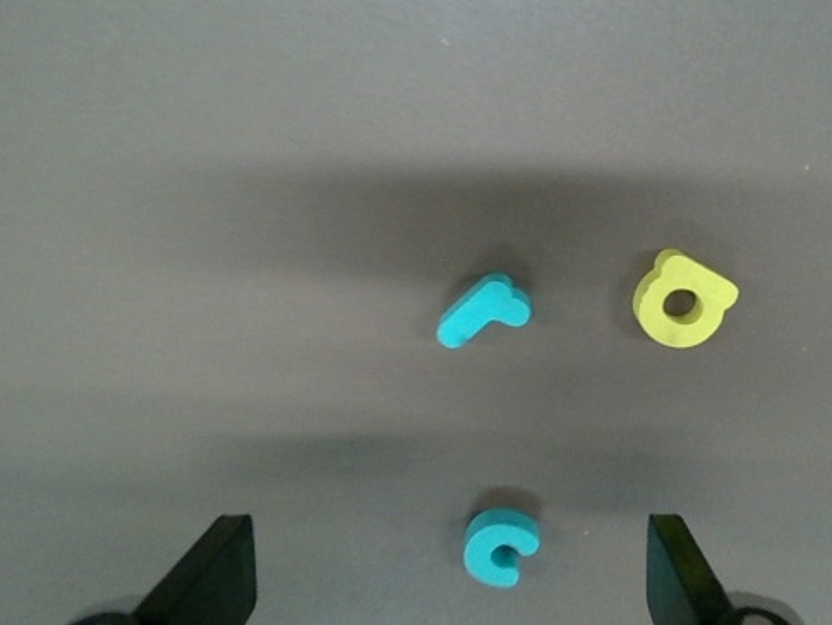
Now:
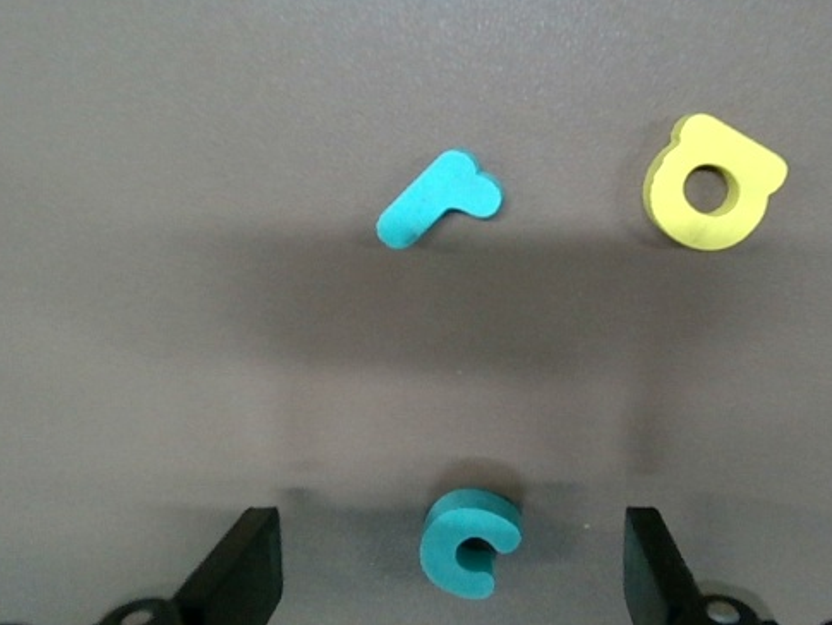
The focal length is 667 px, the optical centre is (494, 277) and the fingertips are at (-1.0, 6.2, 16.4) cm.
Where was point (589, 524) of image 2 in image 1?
[588, 531]
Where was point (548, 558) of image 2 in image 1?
[558, 556]
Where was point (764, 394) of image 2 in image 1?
[720, 440]
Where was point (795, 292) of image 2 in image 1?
[743, 372]
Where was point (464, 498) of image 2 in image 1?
[496, 517]
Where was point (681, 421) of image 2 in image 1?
[659, 460]
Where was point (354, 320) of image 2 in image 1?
[418, 395]
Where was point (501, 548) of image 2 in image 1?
[524, 552]
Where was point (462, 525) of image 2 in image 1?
[496, 536]
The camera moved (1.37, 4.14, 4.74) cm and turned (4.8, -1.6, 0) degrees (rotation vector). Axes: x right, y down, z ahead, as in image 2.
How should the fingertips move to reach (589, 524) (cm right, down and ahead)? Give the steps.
Same point in image 1: (588, 531)
Lens distortion: small
With the camera's turn undone = (588, 531) rotated by (-4.8, 1.6, 0) degrees = (611, 599)
Shift in y = 599 − 524 = 75 px
Pixels from centre = 599 − 277 = 322 px
Depth = (focal length × move down − pixels from centre × move ahead) / shift = (667 × 4.14 − 322 × 4.74) / 75 = (2761.38 − 1526.28) / 75 = 1235.1 / 75 = 16.5 cm
Right of the camera = (x − centre x) × depth / focal length = (589 − 494) × 16.5 / 667 = 2.4 cm
Down from the camera = (y − centre y) × depth / focal length = (524 − 277) × 16.5 / 667 = 6.1 cm
From the fingertips = (right, down, depth) − fingertips = (2.4, 6.1, 16.5) − (-1.0, 6.2, 16.4) = (3.4, -0.1, 0.1) cm
Between the fingers? maybe
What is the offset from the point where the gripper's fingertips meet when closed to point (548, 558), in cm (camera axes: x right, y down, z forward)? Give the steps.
Same point in image 1: (558, 556)
Lens distortion: small
With the camera's turn undone = (558, 556) rotated by (-4.8, 1.6, 0) degrees = (580, 625)
Shift in y = 625 − 558 = 67 px
Pixels from centre = 625 − 277 = 348 px
Depth = (focal length × move down − pixels from centre × move ahead) / shift = (667 × 4.14 − 348 × 4.74) / 67 = (2761.38 − 1649.52) / 67 = 1111.86 / 67 = 16.6 cm
Right of the camera = (x − centre x) × depth / focal length = (548 − 494) × 16.6 / 667 = 1.3 cm
Down from the camera = (y − centre y) × depth / focal length = (558 − 277) × 16.6 / 667 = 7.0 cm
From the fingertips = (right, down, depth) − fingertips = (1.3, 7.0, 16.6) − (-1.0, 6.2, 16.4) = (2.3, 0.8, 0.2) cm
Between the fingers? maybe
